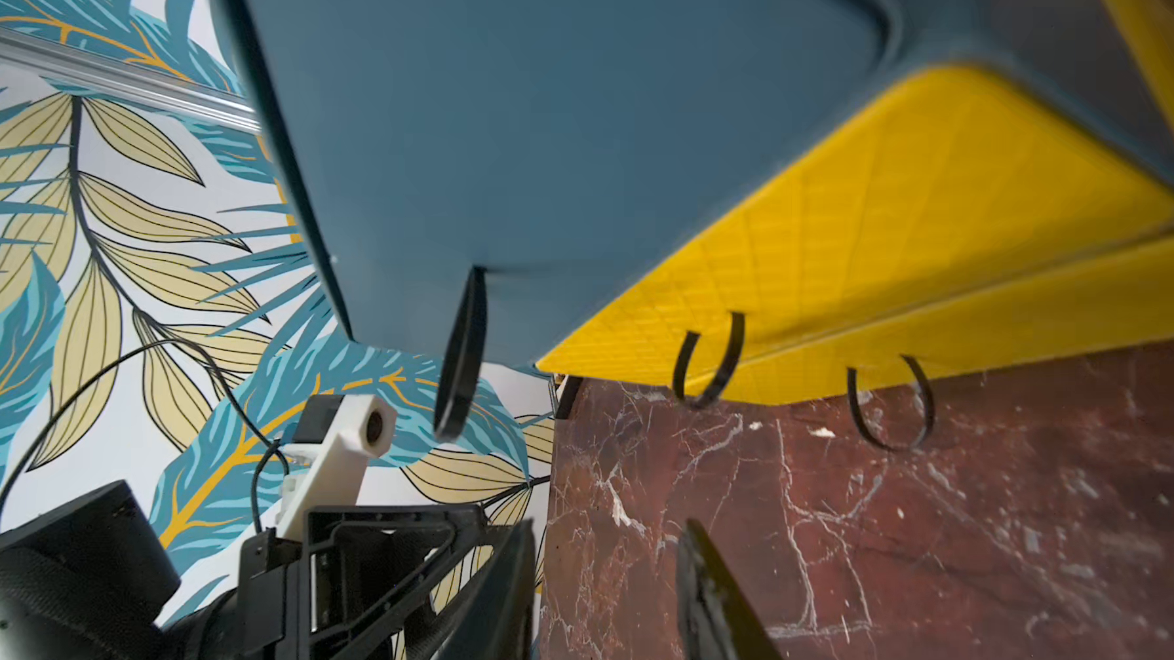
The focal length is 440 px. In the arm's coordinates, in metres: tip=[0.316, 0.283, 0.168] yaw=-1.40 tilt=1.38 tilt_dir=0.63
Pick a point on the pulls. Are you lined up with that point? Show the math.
Pulls: at (887, 402)
Spot straight below the gripper: (1044, 574)
Error right in the picture ≈ -0.028 m
Error up in the picture ≈ 0.065 m
Picture right, in the arm's axes = (cos(yaw), sin(yaw)) = (cos(-1.40), sin(-1.40)) = (0.170, -0.985)
Picture up, in the arm's axes = (-sin(yaw), cos(yaw)) = (0.985, 0.170)
Move = error right · picture right + error up · picture up = -0.028 · (0.170, -0.985) + 0.065 · (0.985, 0.170) = (0.059, 0.039) m
Goal = tip + move = (0.316, 0.283) + (0.059, 0.039) = (0.375, 0.322) m
Length of the move = √(0.059² + 0.039²) = 0.071 m
Lined up (within 0.02 m)? 0.071 ≥ 0.02, so no
